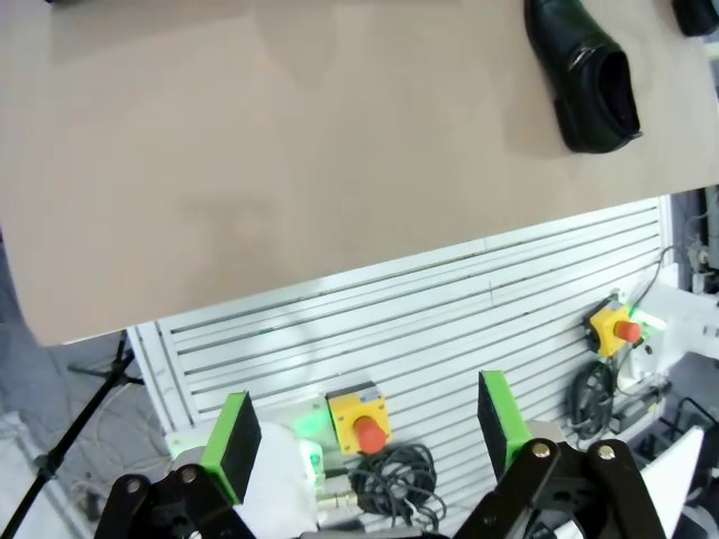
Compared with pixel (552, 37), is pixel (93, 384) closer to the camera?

No.

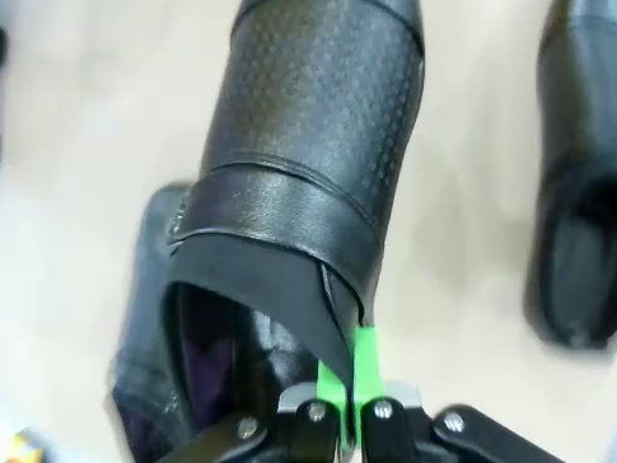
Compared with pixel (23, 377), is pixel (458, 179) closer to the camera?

Yes.

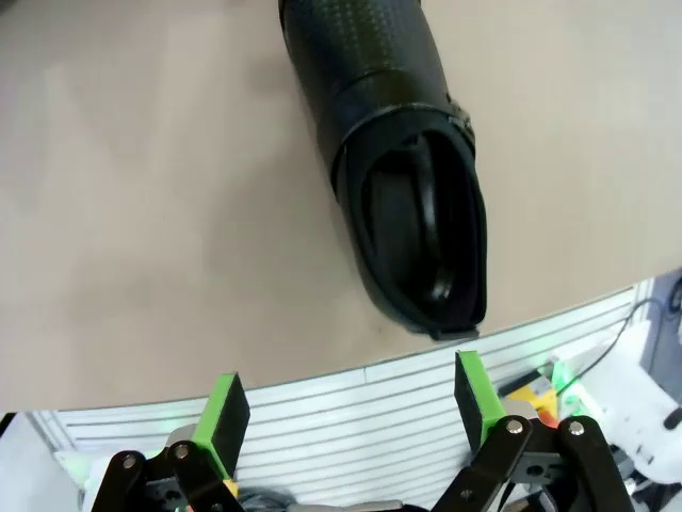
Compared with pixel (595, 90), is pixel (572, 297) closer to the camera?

No.

